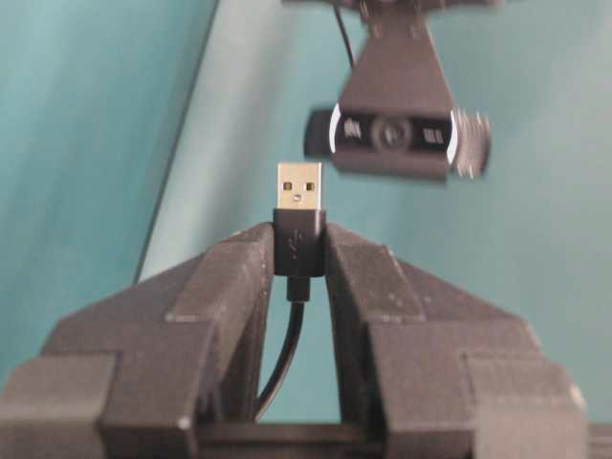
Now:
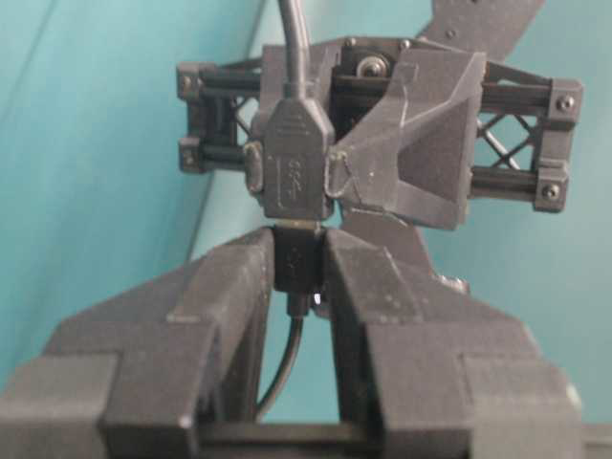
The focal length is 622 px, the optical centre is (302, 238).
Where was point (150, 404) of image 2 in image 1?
on the gripper
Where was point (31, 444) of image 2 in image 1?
on the gripper
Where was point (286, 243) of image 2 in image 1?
moved
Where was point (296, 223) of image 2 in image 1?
moved
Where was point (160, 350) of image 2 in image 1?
on the gripper
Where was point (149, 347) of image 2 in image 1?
on the gripper
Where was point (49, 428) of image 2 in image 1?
on the gripper
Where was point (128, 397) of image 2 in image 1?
on the gripper
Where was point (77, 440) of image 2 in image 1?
on the gripper
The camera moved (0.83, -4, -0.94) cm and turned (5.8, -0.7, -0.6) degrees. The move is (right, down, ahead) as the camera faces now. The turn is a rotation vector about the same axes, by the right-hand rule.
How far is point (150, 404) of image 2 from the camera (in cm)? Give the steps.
Match in image 1: it moves with the camera, so can't triangulate
Estimated depth ≈ 6.6 cm
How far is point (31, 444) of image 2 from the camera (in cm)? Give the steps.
Match in image 1: it moves with the camera, so can't triangulate
Estimated depth ≈ 6.4 cm
